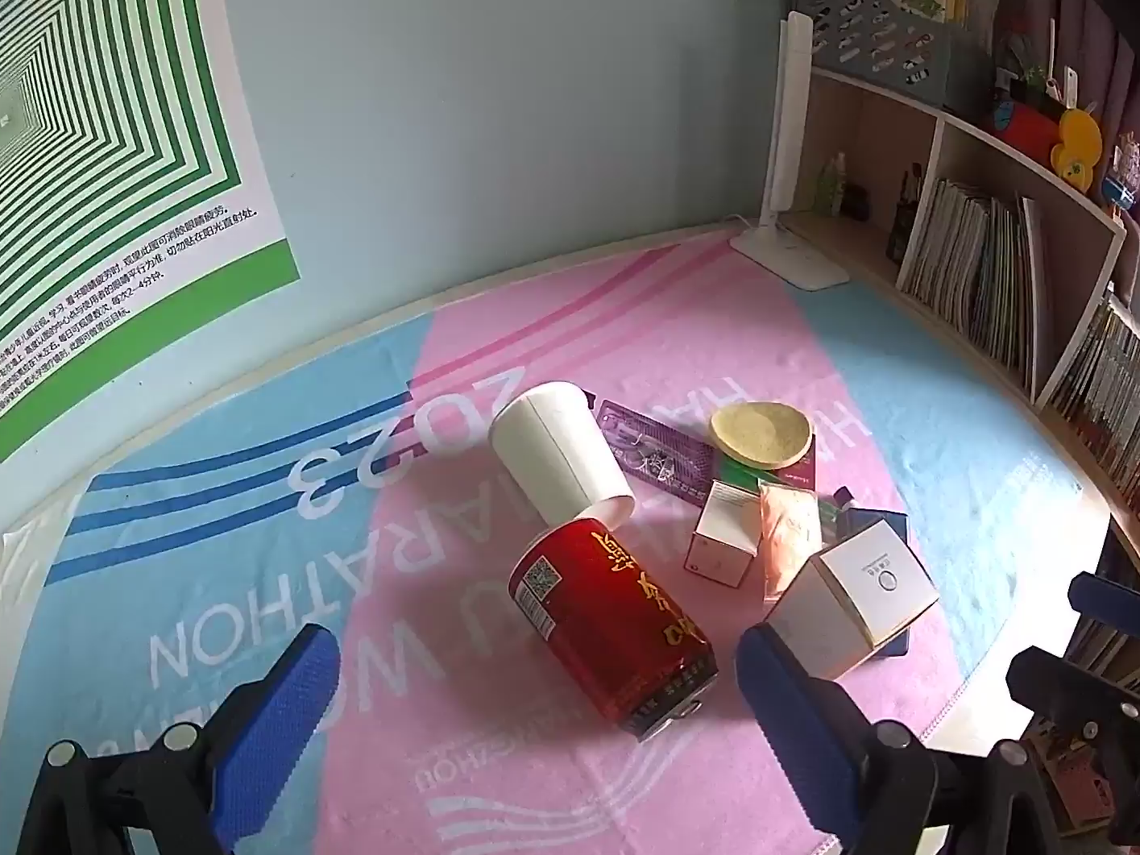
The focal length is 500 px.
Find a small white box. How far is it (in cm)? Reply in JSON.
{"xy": [860, 591], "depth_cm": 16.1}
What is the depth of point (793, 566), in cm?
25.2
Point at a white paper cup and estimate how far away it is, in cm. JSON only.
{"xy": [546, 438], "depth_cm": 29.7}
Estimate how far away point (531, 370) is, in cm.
42.7
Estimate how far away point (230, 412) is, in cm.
43.8
